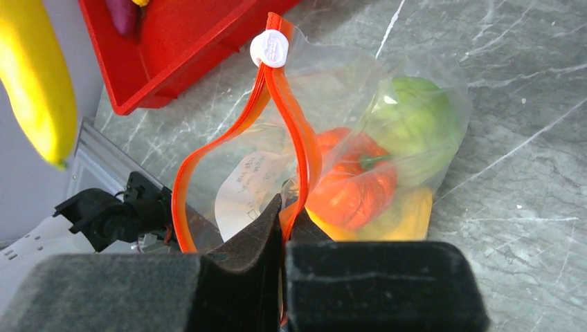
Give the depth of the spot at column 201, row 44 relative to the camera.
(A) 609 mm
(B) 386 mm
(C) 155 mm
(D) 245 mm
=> (B)
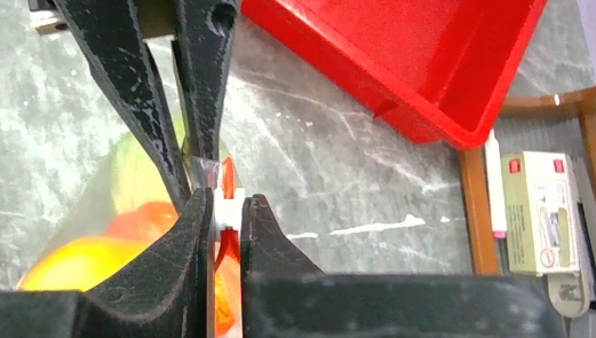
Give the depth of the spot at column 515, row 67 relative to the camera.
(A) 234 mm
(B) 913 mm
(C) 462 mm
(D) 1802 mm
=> (C)
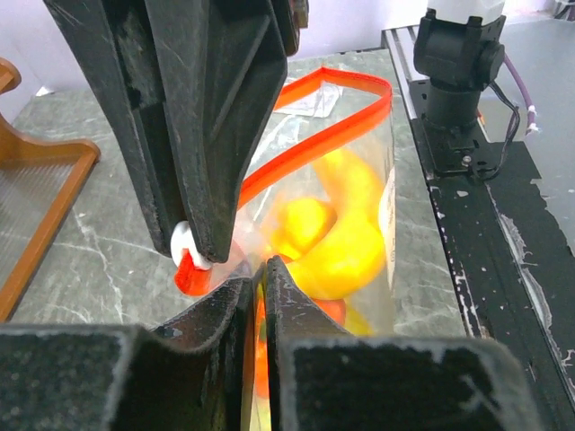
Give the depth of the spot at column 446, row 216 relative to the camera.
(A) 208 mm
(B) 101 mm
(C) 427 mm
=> (C)
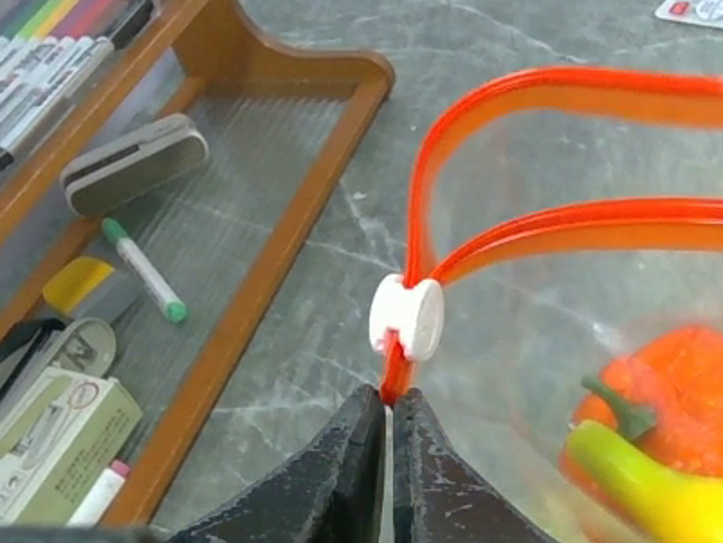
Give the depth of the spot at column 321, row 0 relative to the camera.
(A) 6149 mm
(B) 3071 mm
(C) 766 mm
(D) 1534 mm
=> (C)
